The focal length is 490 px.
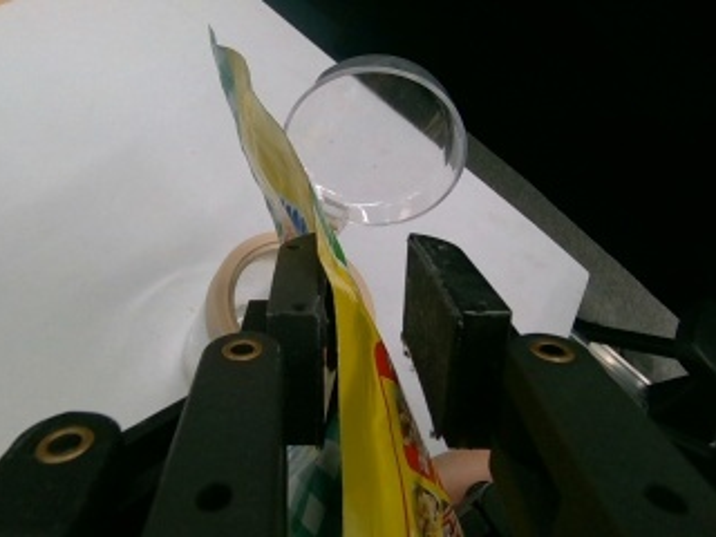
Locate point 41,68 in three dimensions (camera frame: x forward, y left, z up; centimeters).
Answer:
(32.1, 22.4, 14.2)

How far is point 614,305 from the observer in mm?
1523

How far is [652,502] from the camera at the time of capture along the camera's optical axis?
0.054 meters

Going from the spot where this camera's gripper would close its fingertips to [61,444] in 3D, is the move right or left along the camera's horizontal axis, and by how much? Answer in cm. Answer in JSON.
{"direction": "left", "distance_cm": 3.8}

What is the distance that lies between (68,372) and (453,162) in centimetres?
22.5

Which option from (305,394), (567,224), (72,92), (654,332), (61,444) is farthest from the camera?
(654,332)

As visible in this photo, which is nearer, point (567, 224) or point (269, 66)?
point (269, 66)

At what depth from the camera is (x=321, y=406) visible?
0.082 metres

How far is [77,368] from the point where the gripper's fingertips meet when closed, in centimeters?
21.3

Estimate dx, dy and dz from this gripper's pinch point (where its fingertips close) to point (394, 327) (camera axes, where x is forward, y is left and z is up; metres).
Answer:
(0.244, -0.025, -0.037)

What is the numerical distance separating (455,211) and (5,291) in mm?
343

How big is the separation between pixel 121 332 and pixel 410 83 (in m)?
0.207

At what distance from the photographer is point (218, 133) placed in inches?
14.35

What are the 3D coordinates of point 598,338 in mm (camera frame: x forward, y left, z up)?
(1418, -671, -198)

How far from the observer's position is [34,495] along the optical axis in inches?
1.93

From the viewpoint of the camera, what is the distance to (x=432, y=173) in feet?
0.726

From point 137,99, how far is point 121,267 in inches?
5.48

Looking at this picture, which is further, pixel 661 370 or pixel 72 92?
pixel 661 370

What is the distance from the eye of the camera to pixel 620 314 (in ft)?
4.964

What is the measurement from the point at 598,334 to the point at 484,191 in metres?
1.125

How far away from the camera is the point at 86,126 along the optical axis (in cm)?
31.7

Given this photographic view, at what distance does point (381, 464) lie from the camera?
0.080 meters

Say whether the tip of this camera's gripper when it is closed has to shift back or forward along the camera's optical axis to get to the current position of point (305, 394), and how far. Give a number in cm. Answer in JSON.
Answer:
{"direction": "back", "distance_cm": 3.2}

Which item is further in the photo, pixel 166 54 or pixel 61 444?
pixel 166 54

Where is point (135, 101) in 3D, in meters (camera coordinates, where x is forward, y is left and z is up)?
(0.344, 0.165, 0.124)

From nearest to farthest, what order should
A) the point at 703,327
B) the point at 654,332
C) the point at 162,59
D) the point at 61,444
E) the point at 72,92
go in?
the point at 61,444 < the point at 72,92 < the point at 162,59 < the point at 703,327 < the point at 654,332

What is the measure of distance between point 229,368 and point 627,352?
63.35 inches
